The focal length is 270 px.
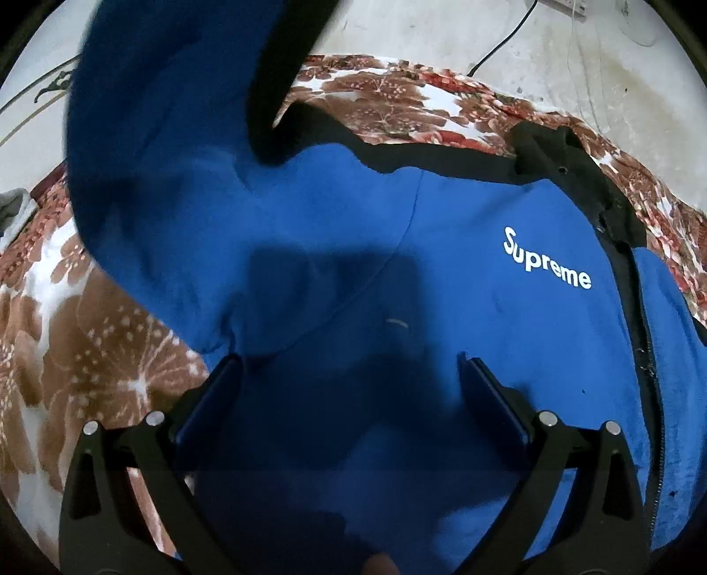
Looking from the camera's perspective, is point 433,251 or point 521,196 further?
point 521,196

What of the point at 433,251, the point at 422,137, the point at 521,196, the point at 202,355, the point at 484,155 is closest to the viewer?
the point at 202,355

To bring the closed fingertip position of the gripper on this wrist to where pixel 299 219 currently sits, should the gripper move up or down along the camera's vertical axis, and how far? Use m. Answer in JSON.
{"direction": "up", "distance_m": 0.074}

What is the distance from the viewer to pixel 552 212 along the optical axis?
19.0 centimetres

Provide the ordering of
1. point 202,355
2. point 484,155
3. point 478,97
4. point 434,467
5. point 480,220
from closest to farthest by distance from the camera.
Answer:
1. point 434,467
2. point 202,355
3. point 480,220
4. point 484,155
5. point 478,97

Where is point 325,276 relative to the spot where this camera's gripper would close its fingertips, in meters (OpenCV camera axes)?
(-0.015, -0.041, 0.005)

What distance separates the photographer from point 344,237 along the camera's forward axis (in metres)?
0.14

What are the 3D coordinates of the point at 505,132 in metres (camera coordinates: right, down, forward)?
(0.278, -0.281, 0.381)

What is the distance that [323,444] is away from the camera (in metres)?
0.09

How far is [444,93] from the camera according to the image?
1.414ft

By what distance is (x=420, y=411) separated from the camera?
0.342 ft

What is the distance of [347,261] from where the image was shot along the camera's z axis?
0.458ft

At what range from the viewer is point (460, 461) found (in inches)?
3.54

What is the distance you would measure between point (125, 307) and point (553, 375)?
236mm

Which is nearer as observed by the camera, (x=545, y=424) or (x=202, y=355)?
(x=545, y=424)

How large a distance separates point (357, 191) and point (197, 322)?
0.12 m

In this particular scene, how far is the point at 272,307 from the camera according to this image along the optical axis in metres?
0.12

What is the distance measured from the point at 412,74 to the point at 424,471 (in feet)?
2.28

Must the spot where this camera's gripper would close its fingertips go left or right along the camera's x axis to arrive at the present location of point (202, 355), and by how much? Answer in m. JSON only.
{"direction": "left", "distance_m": 0.071}

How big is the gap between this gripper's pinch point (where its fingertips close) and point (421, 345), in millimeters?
33

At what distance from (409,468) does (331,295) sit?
86 mm

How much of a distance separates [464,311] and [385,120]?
12.18 inches

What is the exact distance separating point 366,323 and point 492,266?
0.08m

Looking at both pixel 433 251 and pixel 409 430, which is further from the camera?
pixel 433 251

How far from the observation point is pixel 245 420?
9.7 centimetres

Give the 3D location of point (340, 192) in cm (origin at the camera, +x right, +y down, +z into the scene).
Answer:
(-0.8, -5.6, 15.5)

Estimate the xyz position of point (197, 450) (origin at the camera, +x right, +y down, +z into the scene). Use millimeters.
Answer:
(-50, 53, 64)
